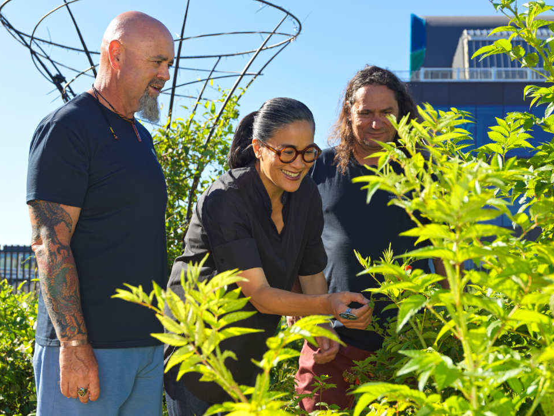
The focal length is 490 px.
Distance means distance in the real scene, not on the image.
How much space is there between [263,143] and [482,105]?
3150 centimetres

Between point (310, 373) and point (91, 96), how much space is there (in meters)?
1.60

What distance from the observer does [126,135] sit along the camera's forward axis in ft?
6.79

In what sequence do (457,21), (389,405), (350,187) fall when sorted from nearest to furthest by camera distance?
1. (389,405)
2. (350,187)
3. (457,21)

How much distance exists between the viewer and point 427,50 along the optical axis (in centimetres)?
3836

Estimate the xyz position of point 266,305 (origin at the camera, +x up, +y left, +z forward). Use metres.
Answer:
(-0.35, 0.04, 1.74)

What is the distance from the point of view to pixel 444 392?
1.37 meters

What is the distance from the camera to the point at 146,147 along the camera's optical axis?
85.4 inches

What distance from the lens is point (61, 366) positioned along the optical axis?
5.70 feet

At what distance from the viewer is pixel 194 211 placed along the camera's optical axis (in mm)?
2108

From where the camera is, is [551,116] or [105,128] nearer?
[551,116]

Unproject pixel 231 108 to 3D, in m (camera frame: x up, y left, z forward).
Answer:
(0.95, 0.44, 4.70)

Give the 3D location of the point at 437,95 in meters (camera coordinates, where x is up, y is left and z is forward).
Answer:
(7.16, -10.17, 31.06)

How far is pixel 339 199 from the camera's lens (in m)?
2.59

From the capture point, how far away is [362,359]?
7.68 ft

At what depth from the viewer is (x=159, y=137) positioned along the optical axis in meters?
4.37

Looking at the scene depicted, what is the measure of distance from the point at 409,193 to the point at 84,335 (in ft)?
5.30

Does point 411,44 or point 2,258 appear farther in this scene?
point 411,44

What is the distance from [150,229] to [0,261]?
17878 mm

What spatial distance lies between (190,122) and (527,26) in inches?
131

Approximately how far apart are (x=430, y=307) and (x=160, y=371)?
147cm

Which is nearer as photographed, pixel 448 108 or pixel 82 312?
pixel 82 312

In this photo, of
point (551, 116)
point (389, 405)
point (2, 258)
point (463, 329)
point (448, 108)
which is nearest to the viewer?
point (463, 329)
